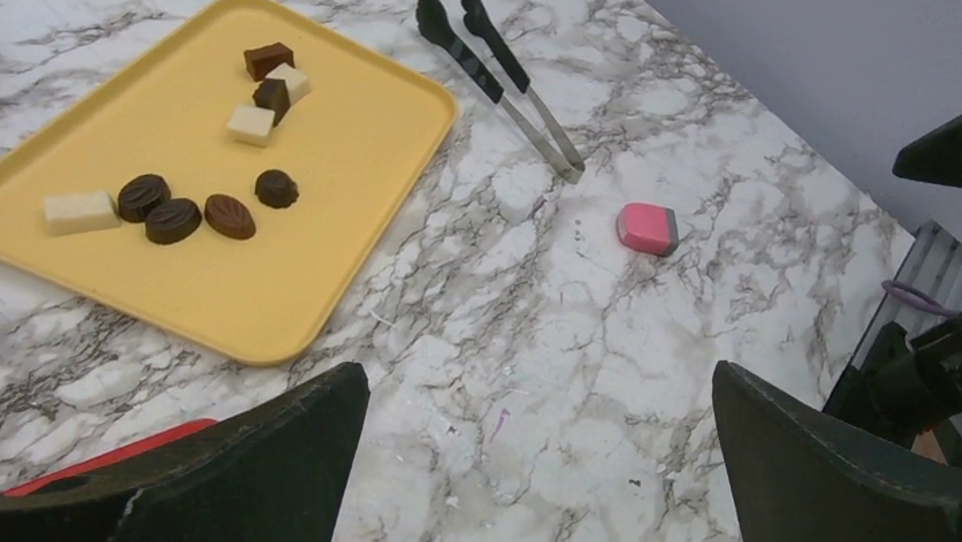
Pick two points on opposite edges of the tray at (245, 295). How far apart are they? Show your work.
True size: about 21.9 cm
Opposite edges: (80, 102), (371, 247)
Size in pixels = sqrt((371 - 80)^2 + (247 - 102)^2) = 325 px
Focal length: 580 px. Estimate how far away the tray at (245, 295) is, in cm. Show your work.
Depth = focal length * true size / size in pixels = 580 * 21.9 / 325 = 39.1 cm
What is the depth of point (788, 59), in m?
0.726
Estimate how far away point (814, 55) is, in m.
0.704
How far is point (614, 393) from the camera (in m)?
0.450
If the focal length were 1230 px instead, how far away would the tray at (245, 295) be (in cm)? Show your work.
Depth = focal length * true size / size in pixels = 1230 * 21.9 / 325 = 82.9 cm
